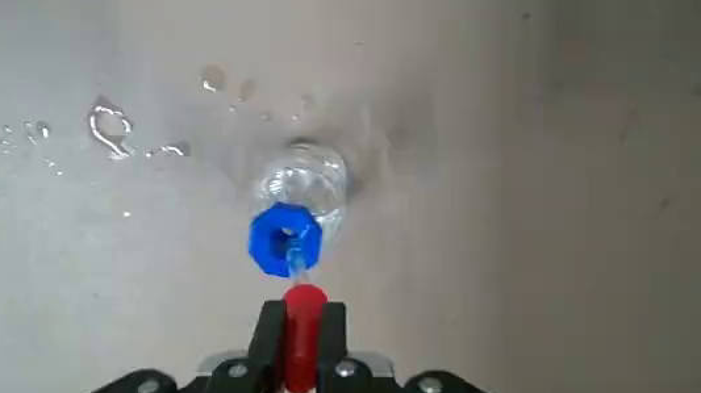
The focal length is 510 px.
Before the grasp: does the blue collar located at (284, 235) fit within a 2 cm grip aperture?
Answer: no
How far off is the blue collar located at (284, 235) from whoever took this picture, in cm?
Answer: Roughly 24.3 cm.
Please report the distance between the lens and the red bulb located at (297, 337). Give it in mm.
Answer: 139 mm, roughly.
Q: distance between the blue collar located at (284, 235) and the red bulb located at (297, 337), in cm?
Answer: Around 10.6 cm, point to point.
